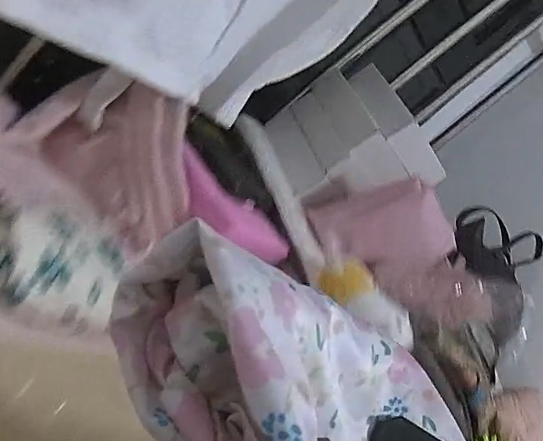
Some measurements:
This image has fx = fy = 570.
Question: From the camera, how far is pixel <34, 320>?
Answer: approx. 0.408 meters

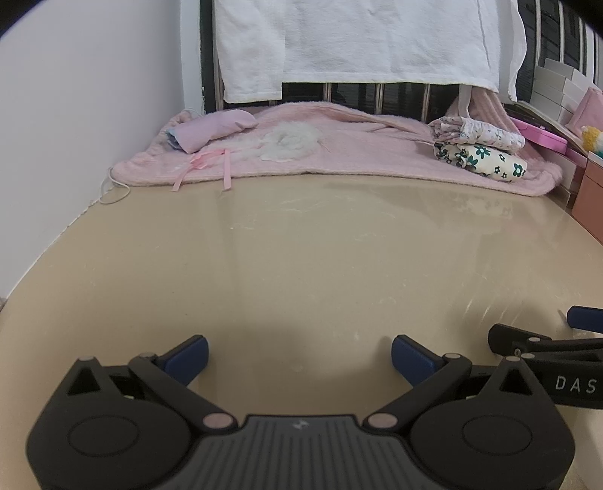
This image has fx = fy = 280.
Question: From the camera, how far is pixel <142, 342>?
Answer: approx. 0.152 meters

